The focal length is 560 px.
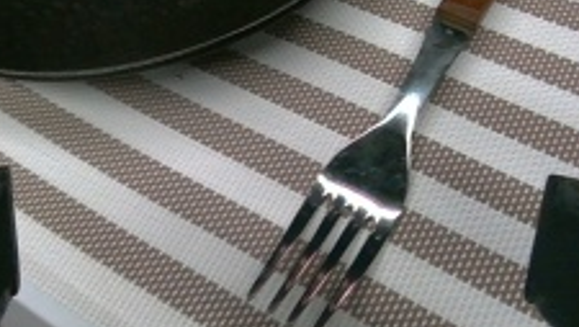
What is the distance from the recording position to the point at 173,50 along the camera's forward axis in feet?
0.505

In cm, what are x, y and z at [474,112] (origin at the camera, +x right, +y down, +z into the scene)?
(5.4, -1.5, 17.3)

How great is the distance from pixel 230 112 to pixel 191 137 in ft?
0.048

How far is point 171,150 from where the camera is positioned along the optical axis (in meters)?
0.167

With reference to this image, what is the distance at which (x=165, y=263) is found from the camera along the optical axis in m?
0.153

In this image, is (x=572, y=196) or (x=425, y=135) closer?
(x=572, y=196)

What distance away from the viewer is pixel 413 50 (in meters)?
0.182

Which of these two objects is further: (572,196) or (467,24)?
(467,24)

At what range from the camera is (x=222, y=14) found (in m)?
0.164

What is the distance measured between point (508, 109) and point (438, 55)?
1.00 inches

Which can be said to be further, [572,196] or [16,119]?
[16,119]

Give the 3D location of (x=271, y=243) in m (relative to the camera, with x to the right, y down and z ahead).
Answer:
(-0.005, 0.022, 0.155)

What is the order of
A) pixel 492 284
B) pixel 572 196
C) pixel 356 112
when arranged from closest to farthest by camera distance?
pixel 572 196
pixel 492 284
pixel 356 112

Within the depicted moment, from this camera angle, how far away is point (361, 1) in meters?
0.191

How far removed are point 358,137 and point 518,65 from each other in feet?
0.184

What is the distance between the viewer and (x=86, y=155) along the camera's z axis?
166mm

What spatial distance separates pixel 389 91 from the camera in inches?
6.92

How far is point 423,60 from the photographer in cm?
17.2

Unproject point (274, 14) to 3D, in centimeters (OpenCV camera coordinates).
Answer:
(-0.5, -4.3, 16.0)

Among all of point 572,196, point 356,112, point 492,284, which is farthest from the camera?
point 356,112

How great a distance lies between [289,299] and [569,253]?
0.253 feet

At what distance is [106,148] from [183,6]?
5.0 centimetres

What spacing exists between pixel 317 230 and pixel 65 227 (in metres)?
0.072
